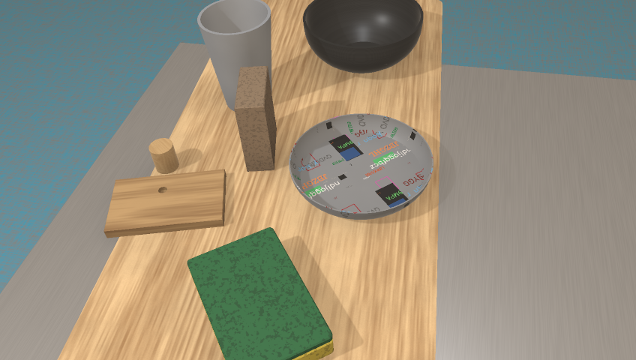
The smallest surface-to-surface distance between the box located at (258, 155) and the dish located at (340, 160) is 1.8 centimetres.
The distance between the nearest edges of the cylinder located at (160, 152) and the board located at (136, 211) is 1.1 centimetres.
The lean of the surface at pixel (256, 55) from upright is 6 degrees.
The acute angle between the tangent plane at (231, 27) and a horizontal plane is 84 degrees.
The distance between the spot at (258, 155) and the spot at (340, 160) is 7.8 centimetres.
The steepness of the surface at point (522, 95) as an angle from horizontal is 0 degrees.
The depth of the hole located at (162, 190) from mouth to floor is 0.4 centimetres.
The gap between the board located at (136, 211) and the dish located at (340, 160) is 6.3 centimetres.
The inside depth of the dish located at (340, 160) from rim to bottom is 1.7 centimetres.
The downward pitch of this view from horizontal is 46 degrees.
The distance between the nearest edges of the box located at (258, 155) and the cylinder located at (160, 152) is 6.8 centimetres.
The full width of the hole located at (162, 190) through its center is 0.8 centimetres.
